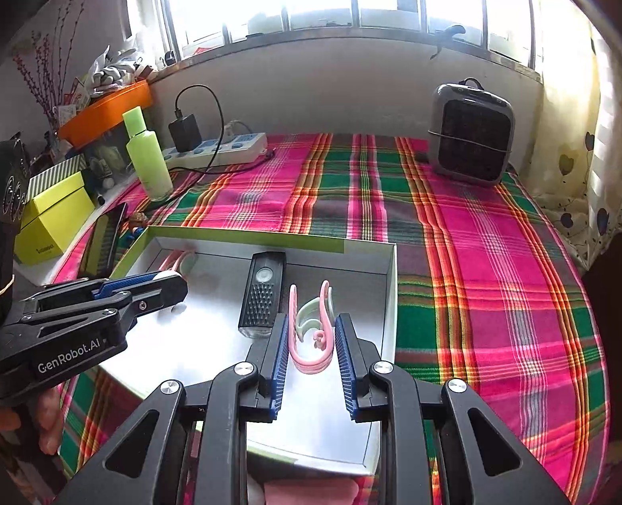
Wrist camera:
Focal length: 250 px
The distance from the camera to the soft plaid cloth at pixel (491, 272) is 18.0 cm.
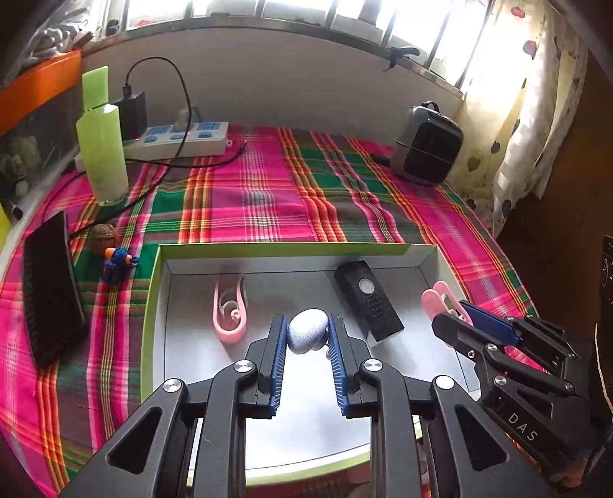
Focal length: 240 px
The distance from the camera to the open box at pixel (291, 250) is 16.9 cm.
